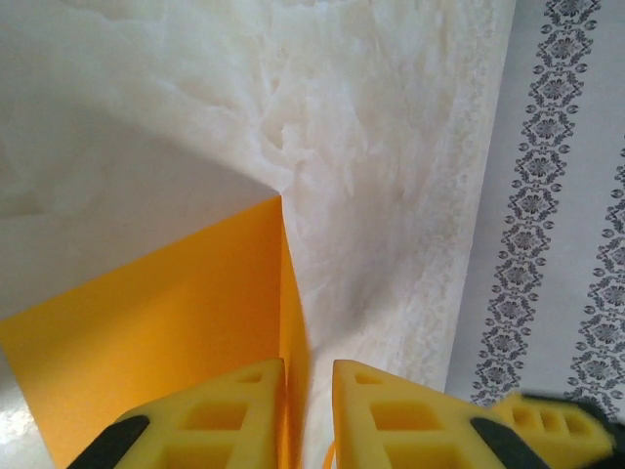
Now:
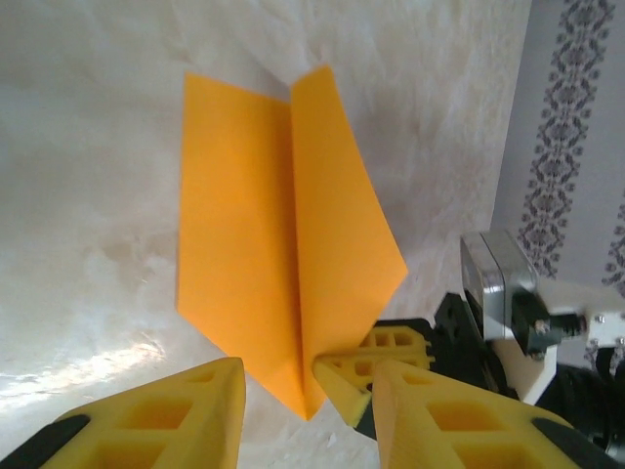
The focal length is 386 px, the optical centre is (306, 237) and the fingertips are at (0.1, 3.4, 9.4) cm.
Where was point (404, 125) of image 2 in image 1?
[388, 196]
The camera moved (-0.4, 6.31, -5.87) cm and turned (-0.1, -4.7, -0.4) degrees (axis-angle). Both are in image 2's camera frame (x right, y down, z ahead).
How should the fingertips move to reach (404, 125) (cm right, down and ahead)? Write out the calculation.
In image 1: (388, 196)
Lens distortion: small
Corrected for the turn = (388, 196) rotated by (0.1, 4.7, 0.4) degrees = (422, 195)
Shift in y = 195 - 125 = 70 px
Pixels from centre = 195 - 237 = -42 px
Depth = (focal length * move down - pixels from centre * move ahead) / shift = (386 * 6.31 - (-42) * (-5.87)) / 70 = (2435.66 - 246.54) / 70 = 2189.12 / 70 = 31.3 cm
Right of the camera ≈ 8.1 cm
Down from the camera ≈ -9.2 cm
From the fingertips = (right, down, depth) - fingertips = (8.1, -9.2, 31.3) - (0.1, 3.4, 9.4) = (8.0, -12.6, 21.9) cm
Would closing now pinch that exact spot? no
